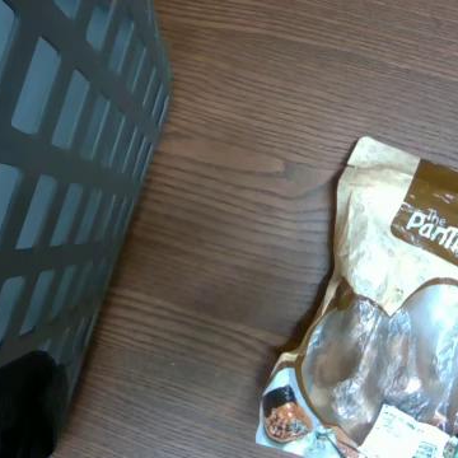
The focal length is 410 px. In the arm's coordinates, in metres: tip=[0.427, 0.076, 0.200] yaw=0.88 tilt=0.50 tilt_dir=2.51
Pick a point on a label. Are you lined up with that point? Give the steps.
Label: pixel (457, 214)
Spot straight below the gripper: (264, 290)
Gap right in the image ≈ 0.122 m
Gap up in the image ≈ 0.053 m
Image right, in the arm's axes = (cos(yaw), sin(yaw)) = (cos(0.88), sin(0.88)) = (0.637, 0.771)
Image up, in the arm's axes = (-sin(yaw), cos(yaw)) = (-0.771, 0.637)
Move = gap right × image right + gap up × image up = 0.122 × (0.637, 0.771) + 0.053 × (-0.771, 0.637) = (0.037, 0.128) m
Target = tip + move = (0.427, 0.076) + (0.037, 0.128) = (0.464, 0.204) m
Length of the move = √(0.037² + 0.128²) = 0.133 m
Lined up (within 0.02 m)? 0.133 ≥ 0.02, so no
